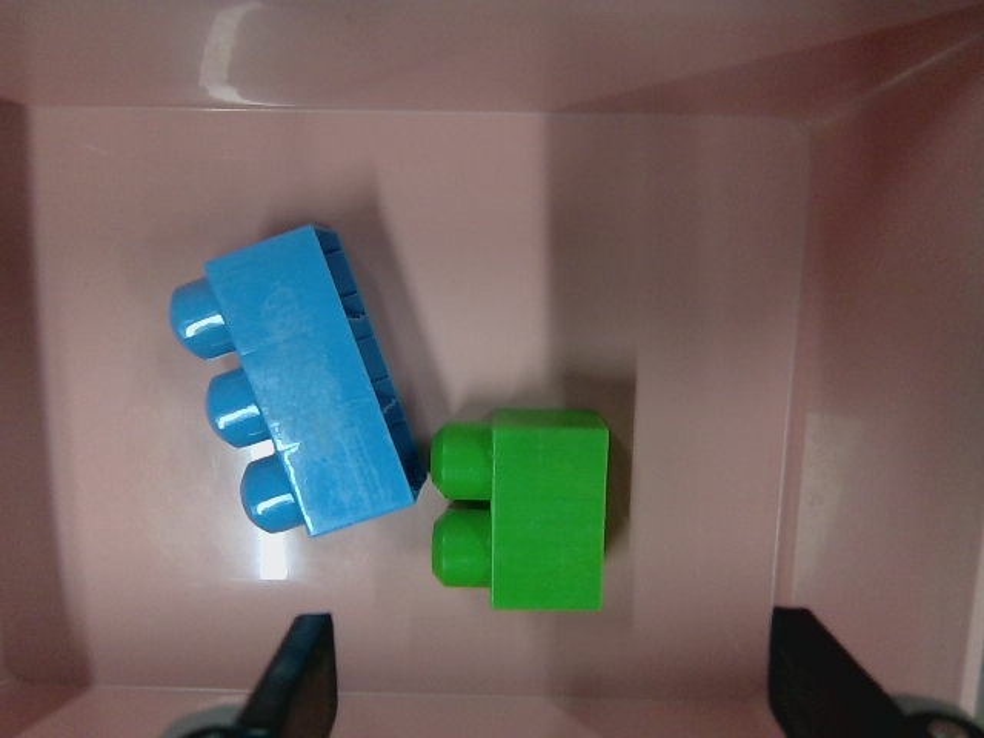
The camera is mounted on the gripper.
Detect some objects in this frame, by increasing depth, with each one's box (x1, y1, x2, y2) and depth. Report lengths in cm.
blue toy block: [171, 226, 426, 535]; 23.1 cm
green toy block: [432, 411, 609, 610]; 23.9 cm
pink plastic bin: [0, 0, 984, 738]; 25.7 cm

